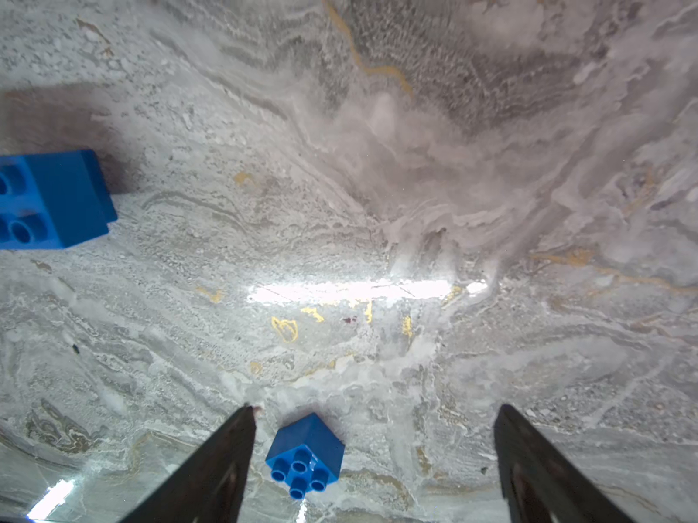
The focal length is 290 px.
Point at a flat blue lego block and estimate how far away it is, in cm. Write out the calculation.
Position in the image: (33, 199)
Edges: (29, 155), (35, 249)
Apparent size = √((35 - 29)² + (249 - 155)²) = 94 px
Actual size ≈ 3.1 cm
Depth = focal length · actual size / apparent size = 290 · 3.1 / 94 = 9.6 cm
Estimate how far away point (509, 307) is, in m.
0.139
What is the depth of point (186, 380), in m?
0.181
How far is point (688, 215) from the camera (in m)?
0.117
